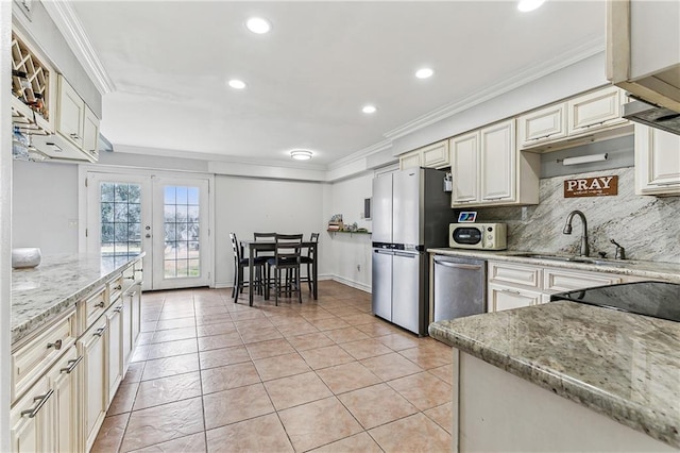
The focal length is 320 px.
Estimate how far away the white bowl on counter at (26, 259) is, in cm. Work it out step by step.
Opposite edges: (11, 258), (41, 258)
True span: about 18.0 cm
Apparent span = 41 - 11 = 30 px
Distance from the camera = focal length * true span / apparent span = 320 * 18.0 / 30 = 192.0 cm
